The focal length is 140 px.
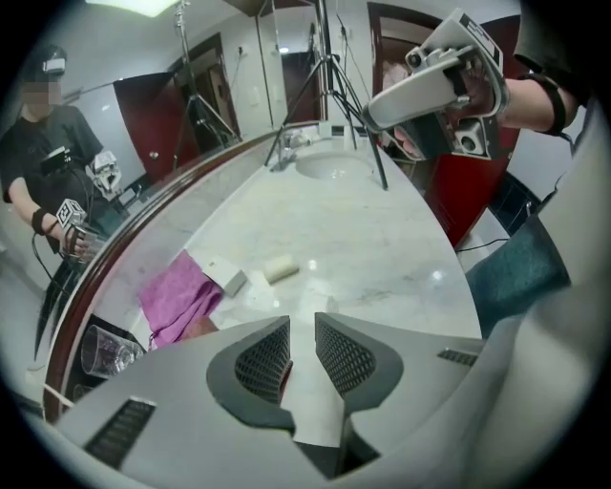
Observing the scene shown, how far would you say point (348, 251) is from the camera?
0.818 feet

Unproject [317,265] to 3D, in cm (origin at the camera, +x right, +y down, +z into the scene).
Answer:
(2.5, 4.0, 23.5)

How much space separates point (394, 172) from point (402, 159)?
6.538 feet

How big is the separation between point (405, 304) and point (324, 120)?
127.9 cm

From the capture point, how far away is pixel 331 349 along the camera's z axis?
0.086m

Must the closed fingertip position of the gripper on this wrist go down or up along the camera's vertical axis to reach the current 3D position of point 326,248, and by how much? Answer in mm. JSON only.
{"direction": "up", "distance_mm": 41}

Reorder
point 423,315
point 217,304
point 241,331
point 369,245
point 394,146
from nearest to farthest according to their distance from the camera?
point 241,331, point 423,315, point 217,304, point 369,245, point 394,146

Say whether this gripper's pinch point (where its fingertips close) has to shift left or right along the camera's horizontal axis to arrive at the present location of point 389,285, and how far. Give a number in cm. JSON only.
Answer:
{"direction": "right", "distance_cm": 12.6}

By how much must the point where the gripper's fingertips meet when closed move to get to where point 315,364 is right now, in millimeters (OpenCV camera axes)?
(8, 92, 30)

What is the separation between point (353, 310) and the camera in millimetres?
180

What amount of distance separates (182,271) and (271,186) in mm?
354

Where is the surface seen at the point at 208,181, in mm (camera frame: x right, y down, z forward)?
(-257, -165, 340)

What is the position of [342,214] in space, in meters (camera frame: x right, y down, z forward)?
(0.092, -0.063, 0.321)

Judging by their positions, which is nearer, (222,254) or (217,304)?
(217,304)

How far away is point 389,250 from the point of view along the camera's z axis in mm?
240

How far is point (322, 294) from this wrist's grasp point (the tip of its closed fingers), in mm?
97

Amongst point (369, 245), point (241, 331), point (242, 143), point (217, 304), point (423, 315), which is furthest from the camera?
point (242, 143)

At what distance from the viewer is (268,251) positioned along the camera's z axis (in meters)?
0.266

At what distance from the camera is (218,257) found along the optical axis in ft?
0.753

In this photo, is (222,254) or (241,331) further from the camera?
(222,254)

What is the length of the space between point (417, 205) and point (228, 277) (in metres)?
0.467

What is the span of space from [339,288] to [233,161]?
49.0 cm

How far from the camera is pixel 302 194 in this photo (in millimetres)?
399

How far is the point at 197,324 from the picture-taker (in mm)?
158

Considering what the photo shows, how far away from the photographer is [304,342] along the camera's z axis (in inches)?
6.28

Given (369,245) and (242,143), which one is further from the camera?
(242,143)

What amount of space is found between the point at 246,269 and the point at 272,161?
0.575 m
